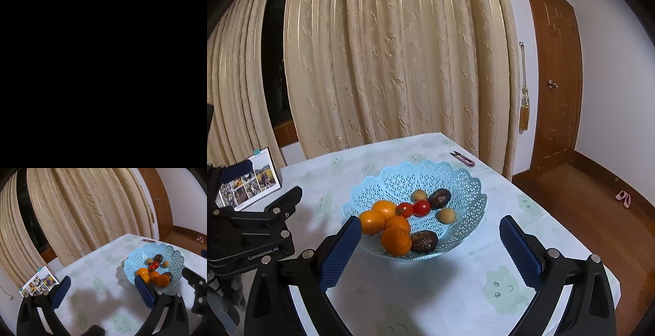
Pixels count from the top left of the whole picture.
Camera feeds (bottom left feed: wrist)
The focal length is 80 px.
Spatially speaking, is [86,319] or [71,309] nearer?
[86,319]

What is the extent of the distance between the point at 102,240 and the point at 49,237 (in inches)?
20.12

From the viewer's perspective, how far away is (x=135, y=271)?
263 mm

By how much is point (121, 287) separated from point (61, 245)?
62.3 cm

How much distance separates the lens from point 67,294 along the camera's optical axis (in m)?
0.31

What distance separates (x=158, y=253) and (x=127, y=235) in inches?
13.76

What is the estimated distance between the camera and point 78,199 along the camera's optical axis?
0.59m

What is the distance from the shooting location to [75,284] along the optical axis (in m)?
0.35

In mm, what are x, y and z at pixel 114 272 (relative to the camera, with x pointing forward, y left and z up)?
(326, -49, -82)

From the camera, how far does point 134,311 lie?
0.16 meters

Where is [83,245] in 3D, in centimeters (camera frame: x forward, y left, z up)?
(77.3, 18.5, 7.5)

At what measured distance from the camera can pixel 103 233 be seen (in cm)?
74.0

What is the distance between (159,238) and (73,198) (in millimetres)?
1659

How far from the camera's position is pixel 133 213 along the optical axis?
754 millimetres

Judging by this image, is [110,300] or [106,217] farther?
[106,217]

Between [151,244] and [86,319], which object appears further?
[151,244]

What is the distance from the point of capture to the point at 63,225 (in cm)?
55.0
